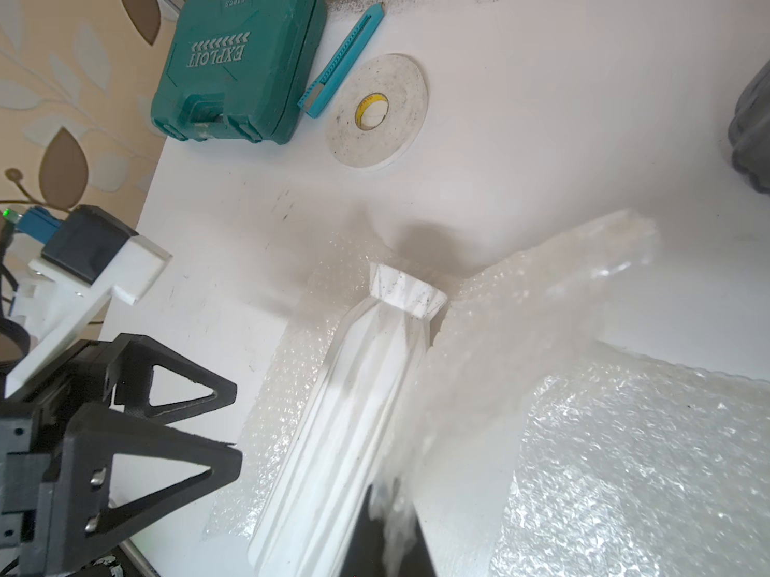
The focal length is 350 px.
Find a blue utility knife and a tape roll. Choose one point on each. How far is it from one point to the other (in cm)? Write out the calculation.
Blue utility knife: pixel (316, 98), depth ≈ 41.0 cm
Tape roll: pixel (368, 141), depth ≈ 37.7 cm
Difference in the image plane ≈ 8.8 cm
Depth difference = 41.0 − 37.7 = 3.3 cm
Total distance = √(difference in the image plane² + depth difference²) = √(8.8² + 3.3²) = 9.4 cm
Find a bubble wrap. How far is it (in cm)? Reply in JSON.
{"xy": [689, 501], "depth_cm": 21.9}
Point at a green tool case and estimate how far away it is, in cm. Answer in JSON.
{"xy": [233, 83], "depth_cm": 42.5}
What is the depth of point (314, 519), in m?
0.292
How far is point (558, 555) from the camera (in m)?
0.243
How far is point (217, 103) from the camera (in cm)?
45.1
